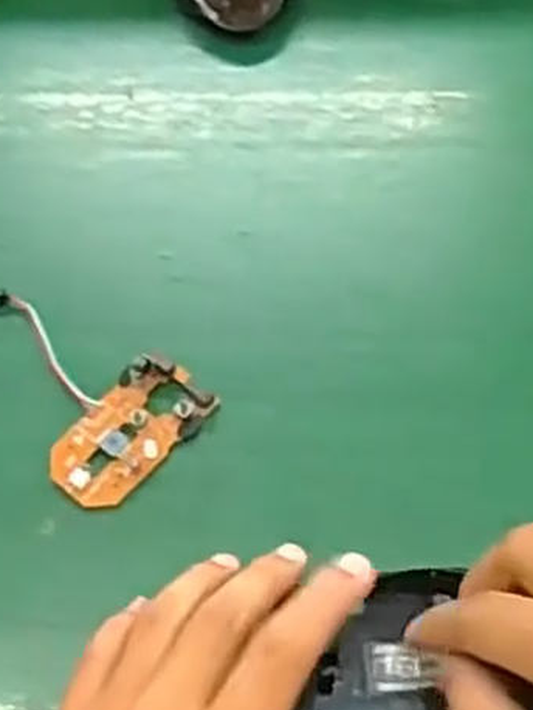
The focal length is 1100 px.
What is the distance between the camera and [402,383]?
0.465 meters

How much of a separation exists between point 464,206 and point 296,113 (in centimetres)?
9.0

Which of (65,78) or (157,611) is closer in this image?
(157,611)

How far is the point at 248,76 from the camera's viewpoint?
0.540 m

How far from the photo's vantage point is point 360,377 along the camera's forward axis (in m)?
0.468

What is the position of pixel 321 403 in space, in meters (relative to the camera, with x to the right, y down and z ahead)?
(0.023, 0.021, 0.470)

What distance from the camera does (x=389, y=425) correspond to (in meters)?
0.466

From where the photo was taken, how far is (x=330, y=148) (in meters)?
0.510

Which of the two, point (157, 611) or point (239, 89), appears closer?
point (157, 611)

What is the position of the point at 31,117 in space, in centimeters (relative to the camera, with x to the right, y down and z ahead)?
(-11.0, -11.1, 51.5)

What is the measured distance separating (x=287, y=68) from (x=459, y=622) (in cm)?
30.1

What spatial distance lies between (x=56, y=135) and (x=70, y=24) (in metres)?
0.086

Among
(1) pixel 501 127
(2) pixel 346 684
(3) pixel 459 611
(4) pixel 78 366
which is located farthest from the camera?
(1) pixel 501 127

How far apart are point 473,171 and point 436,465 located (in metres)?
0.138

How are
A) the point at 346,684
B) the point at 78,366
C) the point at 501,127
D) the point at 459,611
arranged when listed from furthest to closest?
the point at 501,127, the point at 78,366, the point at 346,684, the point at 459,611

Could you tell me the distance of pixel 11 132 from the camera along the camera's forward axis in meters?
0.510

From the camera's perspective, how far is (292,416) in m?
0.470

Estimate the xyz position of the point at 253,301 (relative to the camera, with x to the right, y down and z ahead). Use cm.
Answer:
(-0.6, -2.3, 47.2)

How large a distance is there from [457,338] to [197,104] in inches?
6.62

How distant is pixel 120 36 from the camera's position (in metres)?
0.557

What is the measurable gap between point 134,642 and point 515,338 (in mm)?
210

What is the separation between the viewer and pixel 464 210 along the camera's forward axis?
0.502 m

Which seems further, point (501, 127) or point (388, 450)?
point (501, 127)
